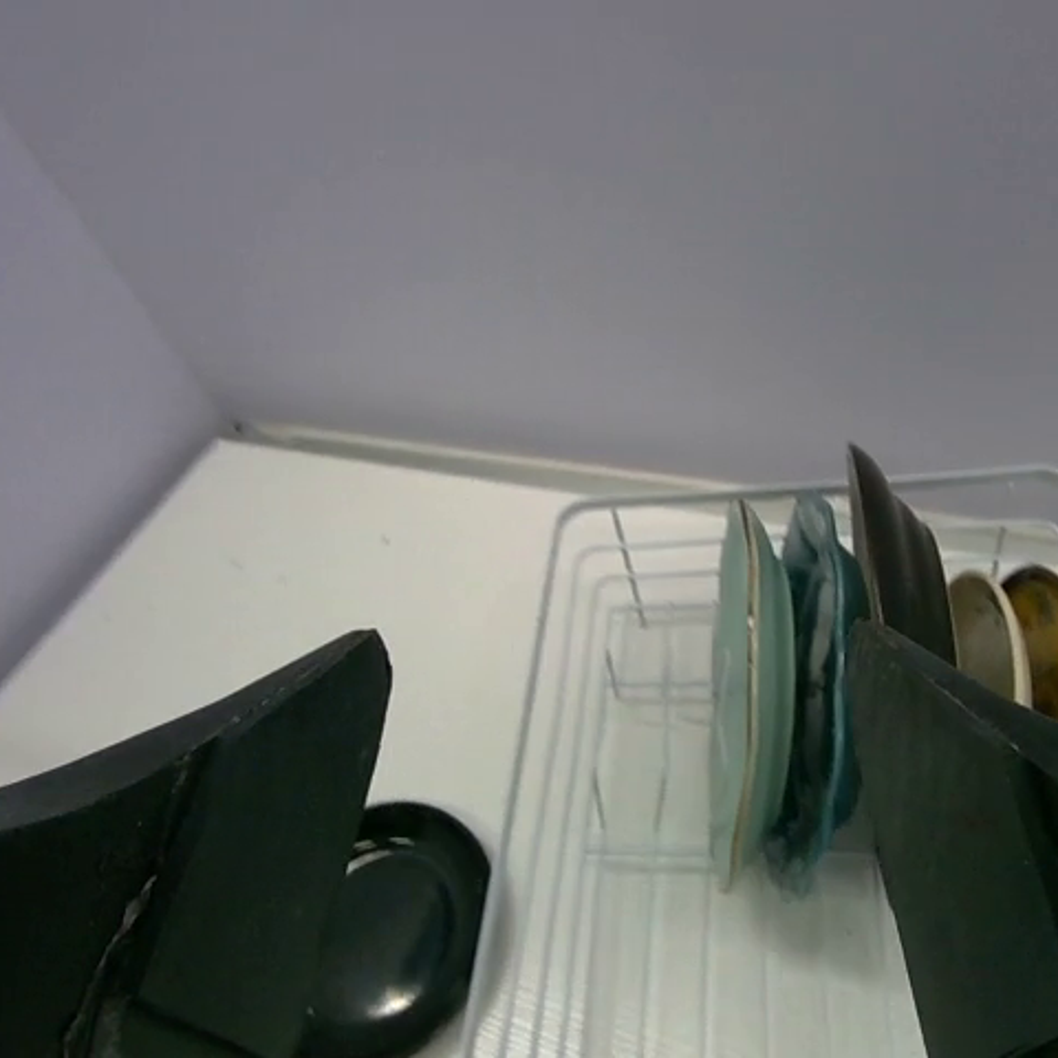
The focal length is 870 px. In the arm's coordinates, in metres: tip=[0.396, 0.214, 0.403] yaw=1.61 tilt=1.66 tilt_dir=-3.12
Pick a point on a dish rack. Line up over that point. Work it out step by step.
Dish rack: pixel (620, 953)
Where the gripper would land: below the picture
Gap right in the picture ≈ -0.079 m
Gap up in the picture ≈ 0.081 m
Picture right, in the arm's axes = (cos(yaw), sin(yaw)) = (cos(1.61), sin(1.61)) = (-0.039, 0.999)
Picture up, in the arm's axes = (-sin(yaw), cos(yaw)) = (-0.999, -0.039)
Move = gap right × picture right + gap up × picture up = -0.079 × (-0.039, 0.999) + 0.081 × (-0.999, -0.039) = (-0.078, -0.082) m
Target = tip + move = (0.396, 0.214) + (-0.078, -0.082) = (0.318, 0.132) m
Distance to move = √((-0.078)² + (-0.082)²) = 0.113 m
Lined up before the move (within 0.02 m)? 0.113 ≥ 0.02, so no
